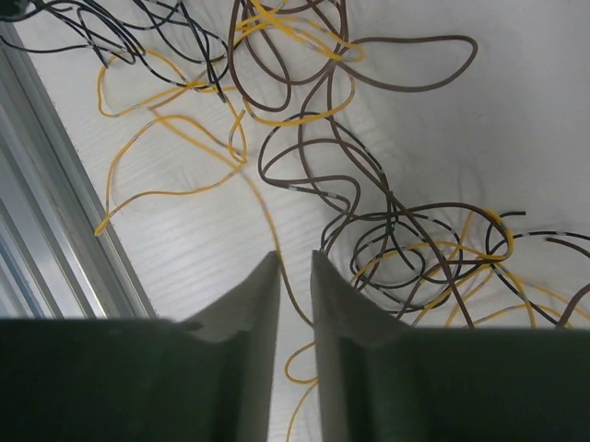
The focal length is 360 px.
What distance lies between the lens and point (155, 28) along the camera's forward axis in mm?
186

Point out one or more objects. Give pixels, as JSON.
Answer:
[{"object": "yellow wire", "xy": [264, 207]}]

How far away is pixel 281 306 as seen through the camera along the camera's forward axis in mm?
203

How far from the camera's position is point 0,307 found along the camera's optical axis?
27.0 cm

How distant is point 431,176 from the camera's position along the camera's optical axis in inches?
6.49

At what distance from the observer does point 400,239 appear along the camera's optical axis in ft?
0.575

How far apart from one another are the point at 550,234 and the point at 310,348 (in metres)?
0.132

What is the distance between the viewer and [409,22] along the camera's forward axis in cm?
15.3

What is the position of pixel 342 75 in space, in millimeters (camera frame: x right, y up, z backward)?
(21, 70, -166)

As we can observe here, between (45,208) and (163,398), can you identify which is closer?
(163,398)

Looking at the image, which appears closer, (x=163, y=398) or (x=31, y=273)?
(x=163, y=398)

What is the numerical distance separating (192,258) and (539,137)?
0.605 feet

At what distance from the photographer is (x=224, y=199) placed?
19.8 cm

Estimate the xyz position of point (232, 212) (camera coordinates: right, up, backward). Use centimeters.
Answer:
(-3.5, 0.7, -19.8)

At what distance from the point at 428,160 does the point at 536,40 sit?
0.199 feet

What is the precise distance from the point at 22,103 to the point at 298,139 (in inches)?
7.16

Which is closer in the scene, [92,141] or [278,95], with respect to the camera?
[278,95]

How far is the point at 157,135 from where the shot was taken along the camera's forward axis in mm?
201
